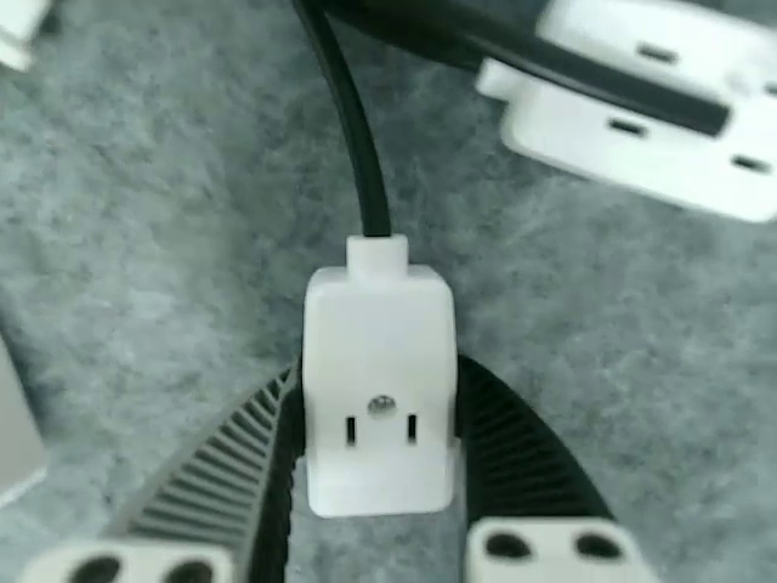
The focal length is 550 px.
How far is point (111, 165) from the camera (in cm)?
11.3
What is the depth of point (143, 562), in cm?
7.0
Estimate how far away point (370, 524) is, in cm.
13.5
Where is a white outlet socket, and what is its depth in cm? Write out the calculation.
Position in the image: (378, 389)
Opposite edges: (376, 237), (383, 514)
Span in the image = √((383 - 376)² + (514 - 237)²) = 277 px
True span ≈ 5.4 cm
Depth = focal length × true span / span in the image = 550 × 5.4 / 277 = 10.7 cm
